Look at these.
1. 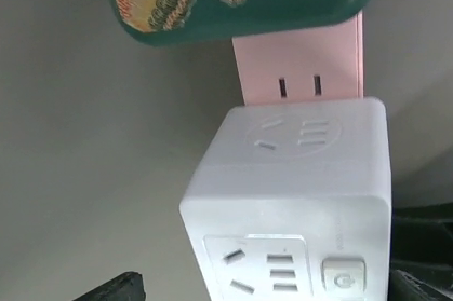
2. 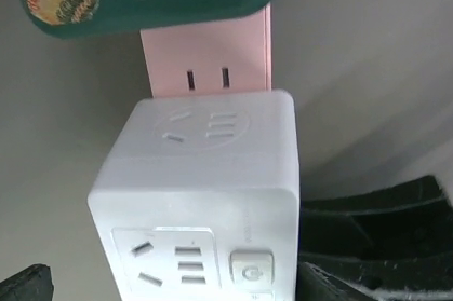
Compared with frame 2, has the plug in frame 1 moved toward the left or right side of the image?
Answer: Right.
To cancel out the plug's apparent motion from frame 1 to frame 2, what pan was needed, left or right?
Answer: Left.
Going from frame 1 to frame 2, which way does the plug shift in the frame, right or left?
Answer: Left.
